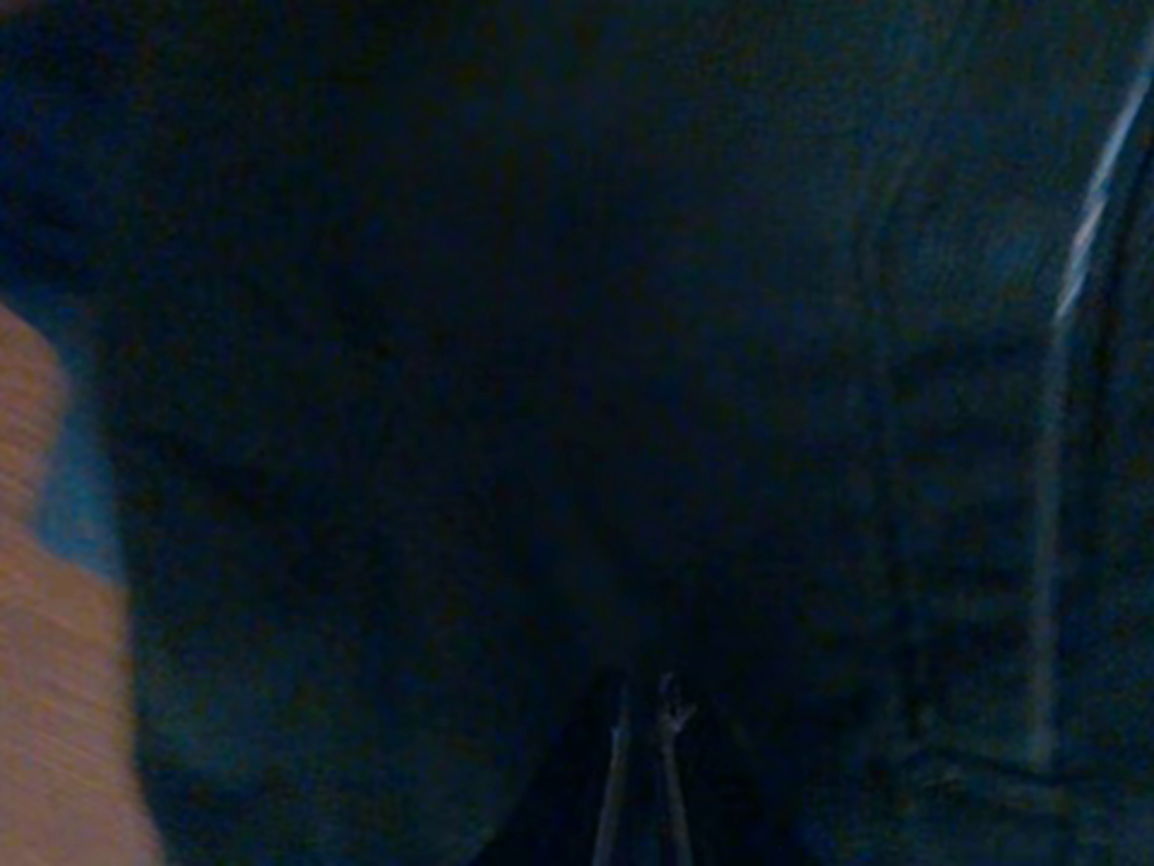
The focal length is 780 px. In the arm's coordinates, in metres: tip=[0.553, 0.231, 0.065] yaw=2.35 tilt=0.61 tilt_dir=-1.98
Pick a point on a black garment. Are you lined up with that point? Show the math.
Black garment: pixel (448, 217)
Spot straight below the gripper: (736, 628)
Offset right in the picture ≈ -0.066 m
Offset up in the picture ≈ 0.094 m
Picture right, in the arm's axes = (cos(yaw), sin(yaw)) = (cos(2.35), sin(2.35)) = (-0.703, 0.711)
Picture up, in the arm's axes = (-sin(yaw), cos(yaw)) = (-0.711, -0.703)
Move = offset right * picture right + offset up * picture up = -0.066 * (-0.703, 0.711) + 0.094 * (-0.711, -0.703) = (-0.020, -0.113) m
Goal = tip + move = (0.553, 0.231) + (-0.020, -0.113) = (0.533, 0.118) m
Length of the move = sqrt((-0.020)^2 + (-0.113)^2) = 0.115 m
Lined up (within 0.02 m)? 0.115 >= 0.02, so no
